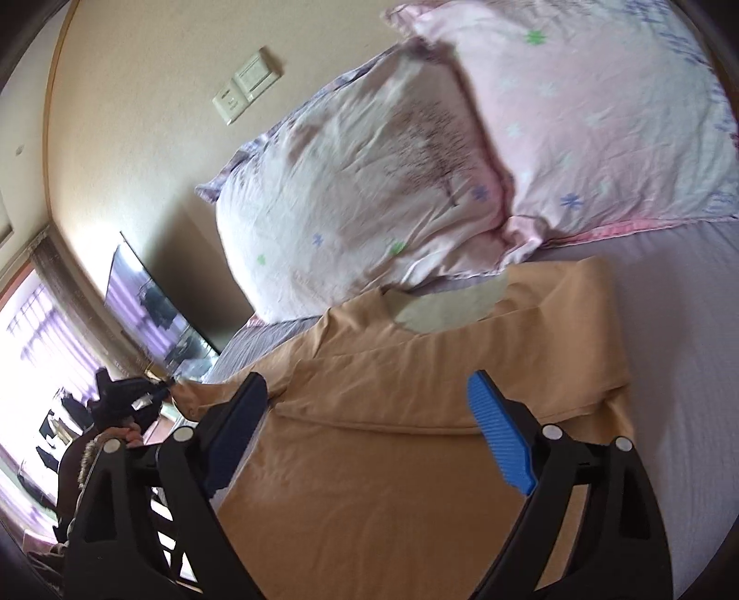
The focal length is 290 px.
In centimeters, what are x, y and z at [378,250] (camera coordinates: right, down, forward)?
(1.5, -6.9, 37.7)

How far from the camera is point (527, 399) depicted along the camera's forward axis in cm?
19.6

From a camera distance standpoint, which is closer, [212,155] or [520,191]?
[520,191]

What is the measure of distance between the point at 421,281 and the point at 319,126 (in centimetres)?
25.9

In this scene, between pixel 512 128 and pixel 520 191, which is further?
pixel 520 191

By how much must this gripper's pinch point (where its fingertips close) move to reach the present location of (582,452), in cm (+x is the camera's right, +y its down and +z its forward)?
(6.3, 0.8, -7.2)

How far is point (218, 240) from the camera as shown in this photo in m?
0.713

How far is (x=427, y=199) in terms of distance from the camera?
0.335m

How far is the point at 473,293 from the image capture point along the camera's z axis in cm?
33.9

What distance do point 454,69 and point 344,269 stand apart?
0.329 meters

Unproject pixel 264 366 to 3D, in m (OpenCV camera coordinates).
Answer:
(-0.180, 0.112, 0.464)

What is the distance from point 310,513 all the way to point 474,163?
42.8 cm

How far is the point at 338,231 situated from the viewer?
38.1cm

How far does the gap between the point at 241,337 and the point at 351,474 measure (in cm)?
51.7

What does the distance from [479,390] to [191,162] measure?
2.592 ft

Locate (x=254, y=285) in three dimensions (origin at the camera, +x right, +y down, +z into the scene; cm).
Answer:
(-21.6, -3.1, 51.6)

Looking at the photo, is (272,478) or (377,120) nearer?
(272,478)

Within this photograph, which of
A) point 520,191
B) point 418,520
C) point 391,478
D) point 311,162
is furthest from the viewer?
point 311,162

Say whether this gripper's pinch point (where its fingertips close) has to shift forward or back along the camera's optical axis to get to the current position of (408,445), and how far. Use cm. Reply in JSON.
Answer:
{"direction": "forward", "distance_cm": 9.5}

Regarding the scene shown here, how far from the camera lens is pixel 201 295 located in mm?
848

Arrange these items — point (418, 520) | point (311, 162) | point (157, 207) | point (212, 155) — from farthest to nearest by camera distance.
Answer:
1. point (157, 207)
2. point (212, 155)
3. point (311, 162)
4. point (418, 520)

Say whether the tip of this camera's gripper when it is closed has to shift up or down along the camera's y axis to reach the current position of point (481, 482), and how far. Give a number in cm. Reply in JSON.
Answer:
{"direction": "down", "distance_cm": 9.5}

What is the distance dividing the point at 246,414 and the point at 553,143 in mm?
346

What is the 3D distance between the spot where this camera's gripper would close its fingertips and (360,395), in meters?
0.186

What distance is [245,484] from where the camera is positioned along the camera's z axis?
268mm

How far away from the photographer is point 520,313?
26.7 cm

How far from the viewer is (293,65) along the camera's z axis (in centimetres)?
36.9
